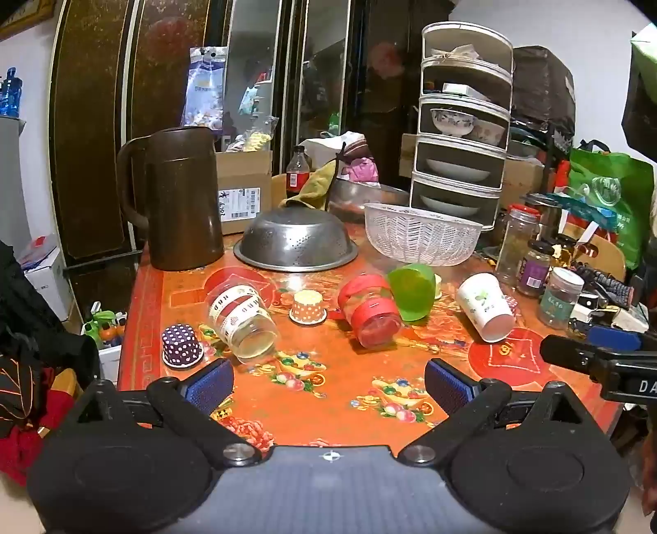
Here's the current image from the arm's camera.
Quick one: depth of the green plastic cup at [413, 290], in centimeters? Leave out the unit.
39.1
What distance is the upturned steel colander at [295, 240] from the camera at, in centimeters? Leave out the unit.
54.1
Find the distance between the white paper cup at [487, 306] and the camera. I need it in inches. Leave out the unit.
13.9
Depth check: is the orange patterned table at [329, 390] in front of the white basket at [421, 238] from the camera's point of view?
Yes.
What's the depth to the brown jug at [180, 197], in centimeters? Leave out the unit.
47.0
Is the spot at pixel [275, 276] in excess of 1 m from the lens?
No.
